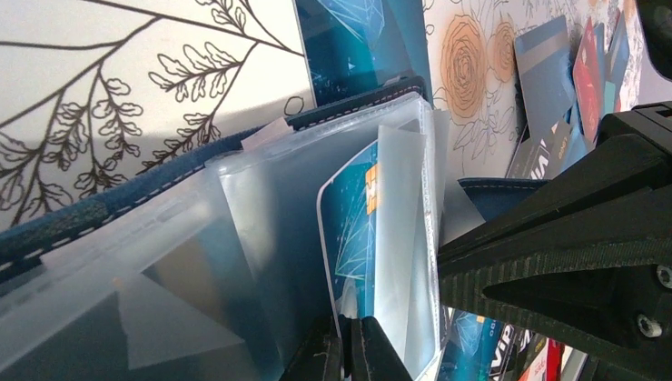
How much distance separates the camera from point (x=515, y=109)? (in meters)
0.192 m

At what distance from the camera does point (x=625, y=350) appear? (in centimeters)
12.2 cm

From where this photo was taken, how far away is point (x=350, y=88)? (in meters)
0.103 m

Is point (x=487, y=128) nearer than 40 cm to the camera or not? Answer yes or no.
yes

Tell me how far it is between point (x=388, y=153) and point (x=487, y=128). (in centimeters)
8.9 cm

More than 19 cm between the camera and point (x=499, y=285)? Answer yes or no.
no

